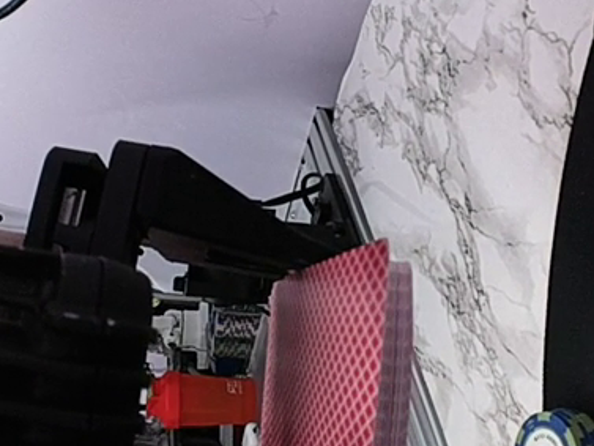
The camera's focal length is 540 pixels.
[INFO] depth to pixel [177, 43]: 57.9 cm
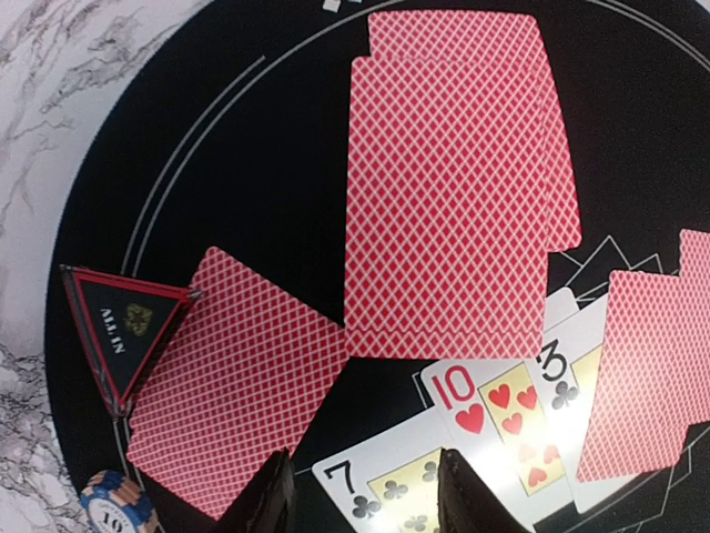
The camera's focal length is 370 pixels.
[INFO] depth to pixel [419, 412]: 12.5 cm
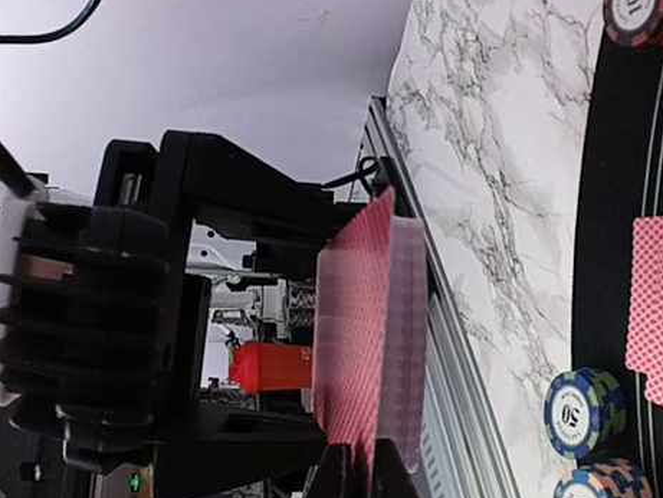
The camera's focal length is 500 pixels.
[INFO] depth to pixel [632, 9]: 15.1 cm
